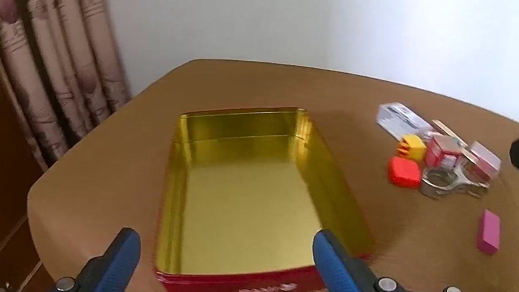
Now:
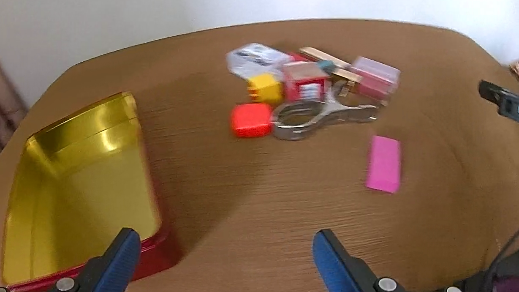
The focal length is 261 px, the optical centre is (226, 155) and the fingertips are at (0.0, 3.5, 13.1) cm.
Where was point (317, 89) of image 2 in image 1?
[453, 161]
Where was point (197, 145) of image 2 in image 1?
[360, 180]
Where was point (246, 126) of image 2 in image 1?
[404, 176]
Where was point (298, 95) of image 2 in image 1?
[440, 162]
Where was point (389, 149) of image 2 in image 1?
[494, 223]
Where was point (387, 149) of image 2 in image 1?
[492, 223]
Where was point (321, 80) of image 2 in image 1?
[458, 155]
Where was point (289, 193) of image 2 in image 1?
[432, 240]
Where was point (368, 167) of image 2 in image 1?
[480, 234]
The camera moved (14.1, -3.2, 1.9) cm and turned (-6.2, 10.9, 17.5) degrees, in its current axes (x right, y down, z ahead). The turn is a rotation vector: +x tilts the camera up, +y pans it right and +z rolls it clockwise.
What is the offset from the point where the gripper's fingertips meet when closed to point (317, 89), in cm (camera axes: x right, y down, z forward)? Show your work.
Same point in image 1: (453, 161)
Lens distortion: too large to triangulate
Estimated depth ≈ 30.7 cm
Right of the camera ≈ 11.4 cm
Down from the camera ≈ -8.3 cm
Offset = (right, down, depth) − fingertips = (11.4, -8.3, 30.7) − (0.0, 3.5, 13.1) = (11.4, -11.8, 17.6) cm
Would closing now pinch that exact spot? no
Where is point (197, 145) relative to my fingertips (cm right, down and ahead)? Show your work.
Same point in image 1: (360, 180)
Lens distortion: too large to triangulate
Estimated depth ≈ 30.7 cm
Right of the camera = (x − centre x) × depth / focal length = (197 − 226) × 30.7 / 261 = -3.4 cm
Down from the camera = (y − centre y) × depth / focal length = (145 − 155) × 30.7 / 261 = -1.2 cm
Offset = (right, down, depth) − fingertips = (-3.4, -1.2, 30.7) − (0.0, 3.5, 13.1) = (-3.4, -4.7, 17.6) cm
Would closing now pinch that exact spot? no
